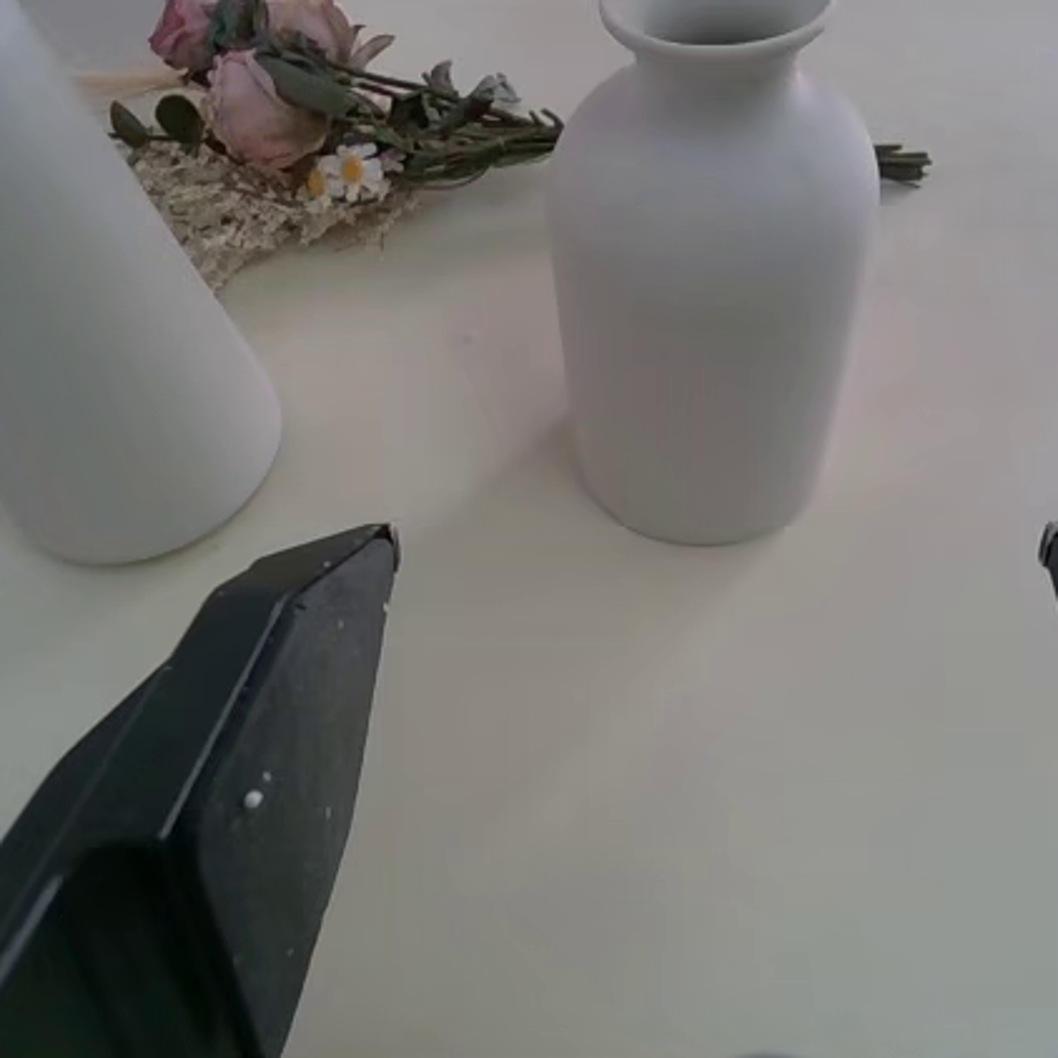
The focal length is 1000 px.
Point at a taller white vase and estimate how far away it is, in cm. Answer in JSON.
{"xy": [23, 261], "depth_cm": 21.0}
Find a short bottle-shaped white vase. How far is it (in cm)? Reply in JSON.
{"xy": [713, 261], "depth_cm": 19.9}
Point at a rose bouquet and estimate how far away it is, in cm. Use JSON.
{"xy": [312, 111], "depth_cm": 32.1}
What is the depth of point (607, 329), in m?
0.218
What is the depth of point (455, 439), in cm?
30.1
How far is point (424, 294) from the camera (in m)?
0.341
